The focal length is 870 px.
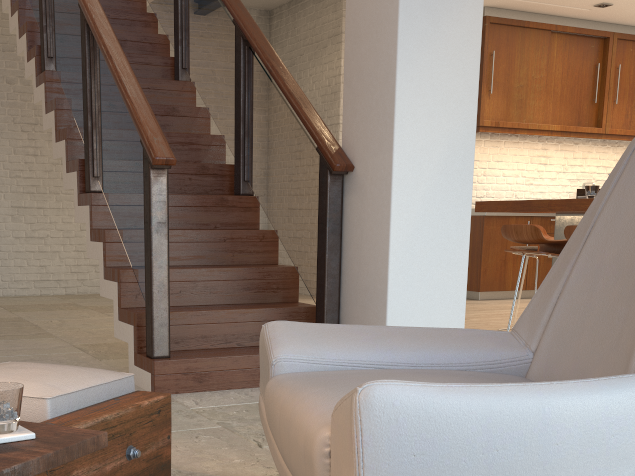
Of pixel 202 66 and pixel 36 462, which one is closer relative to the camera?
pixel 36 462

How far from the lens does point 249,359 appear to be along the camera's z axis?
4.07 meters

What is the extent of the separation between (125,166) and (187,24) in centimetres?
199

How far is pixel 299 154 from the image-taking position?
465 centimetres

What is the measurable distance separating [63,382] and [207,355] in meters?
2.10

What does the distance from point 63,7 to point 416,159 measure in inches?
97.4

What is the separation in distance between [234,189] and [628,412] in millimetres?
3938

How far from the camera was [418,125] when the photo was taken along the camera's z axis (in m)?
4.07

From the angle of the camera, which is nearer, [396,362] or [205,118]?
[396,362]

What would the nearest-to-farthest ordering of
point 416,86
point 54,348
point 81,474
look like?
point 81,474 < point 416,86 < point 54,348

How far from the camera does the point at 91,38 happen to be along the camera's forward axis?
4744 millimetres

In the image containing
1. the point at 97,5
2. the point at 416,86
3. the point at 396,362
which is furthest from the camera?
the point at 97,5

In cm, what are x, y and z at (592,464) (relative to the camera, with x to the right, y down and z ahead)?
(46, 38, 146)

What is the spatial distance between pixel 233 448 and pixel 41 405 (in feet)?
4.01

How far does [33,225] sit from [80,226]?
49 cm

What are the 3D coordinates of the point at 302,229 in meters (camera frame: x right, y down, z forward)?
(-0.08, -0.04, 4.61)

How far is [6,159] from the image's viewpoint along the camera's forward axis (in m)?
8.78

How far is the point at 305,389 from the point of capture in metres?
1.85

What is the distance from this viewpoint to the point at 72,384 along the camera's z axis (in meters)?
1.94

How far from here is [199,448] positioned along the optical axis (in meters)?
2.94

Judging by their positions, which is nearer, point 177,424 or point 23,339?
point 177,424

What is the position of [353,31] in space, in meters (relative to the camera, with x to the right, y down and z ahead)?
(0.16, -0.93, 4.32)

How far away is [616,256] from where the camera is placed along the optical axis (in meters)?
2.01
